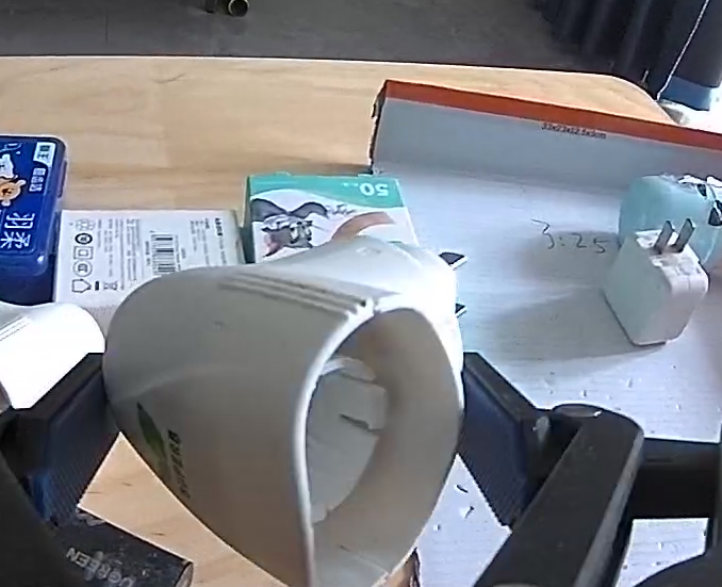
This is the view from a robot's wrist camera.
The wooden table at [130, 113] has a depth from the camera of 41.0 centimeters.
Of the pair the point at [101, 271] and the point at [6, 94], the one farther out is the point at [6, 94].
The depth at the point at [389, 16] is 143.0 centimeters.
Of the point at [147, 343] and the point at [458, 148], the one farther from the camera is the point at [458, 148].
From the camera's viewpoint, the closer of the point at [699, 190] and the point at [101, 565] is the point at [101, 565].
distance from the wooden table at [130, 113] to the point at [6, 94] is roughly 7.4 centimeters
